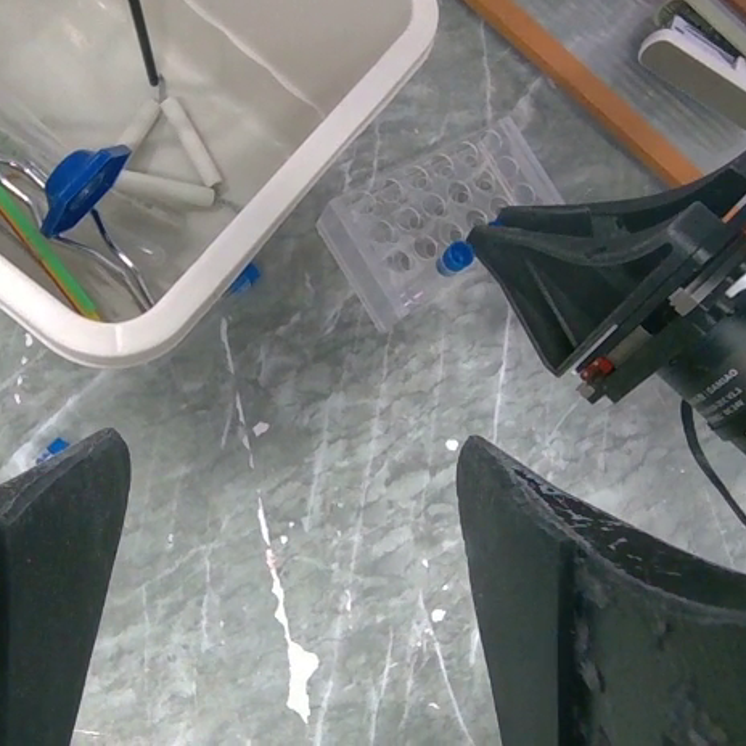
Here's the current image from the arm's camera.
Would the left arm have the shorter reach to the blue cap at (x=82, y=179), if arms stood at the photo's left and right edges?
yes
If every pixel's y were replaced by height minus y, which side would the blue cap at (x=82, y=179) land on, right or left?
left
